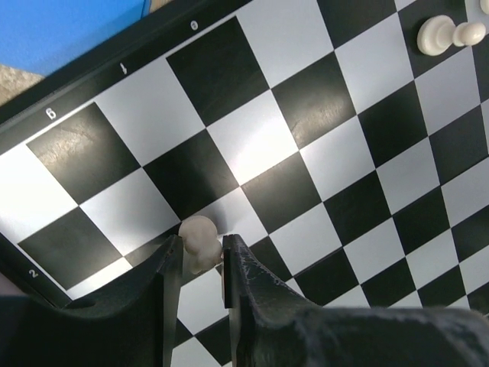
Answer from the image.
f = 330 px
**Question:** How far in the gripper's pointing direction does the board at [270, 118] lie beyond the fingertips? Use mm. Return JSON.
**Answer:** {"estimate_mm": 36}

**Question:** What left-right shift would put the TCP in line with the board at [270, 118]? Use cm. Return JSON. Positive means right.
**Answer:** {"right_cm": 2.8}

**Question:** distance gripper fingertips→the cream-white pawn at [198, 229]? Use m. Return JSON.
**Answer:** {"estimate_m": 0.007}

